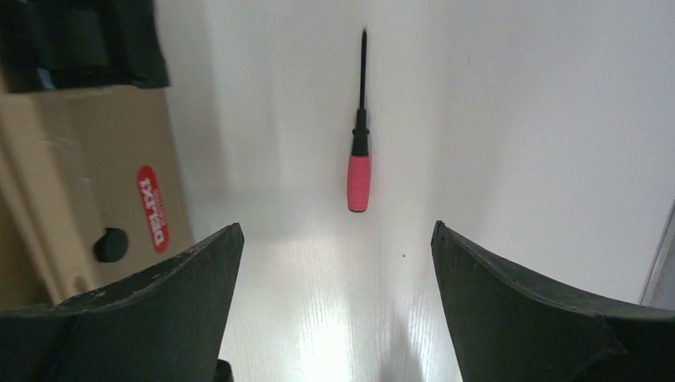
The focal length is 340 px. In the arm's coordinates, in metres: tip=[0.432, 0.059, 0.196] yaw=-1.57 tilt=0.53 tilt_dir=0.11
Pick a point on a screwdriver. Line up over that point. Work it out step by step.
Screwdriver: pixel (359, 159)
Spot straight below the gripper: (350, 139)
Offset right in the image ≈ 0.009 m
Offset up in the image ≈ -0.016 m
Image right, in the arm's axes = (cos(yaw), sin(yaw)) = (cos(-1.57), sin(-1.57)) = (0.001, -1.000)
Image up, in the arm's axes = (-sin(yaw), cos(yaw)) = (1.000, 0.001)
Move = offset right * image right + offset up * image up = 0.009 * (0.001, -1.000) + (-0.016) * (1.000, 0.001) = (-0.016, -0.009) m
Target = tip + move = (0.432, 0.059) + (-0.016, -0.009) = (0.416, 0.050) m
Length of the move = sqrt((-0.016)^2 + (-0.009)^2) = 0.018 m
Lined up already (within 0.02 m)? 0.018 < 0.02, so yes
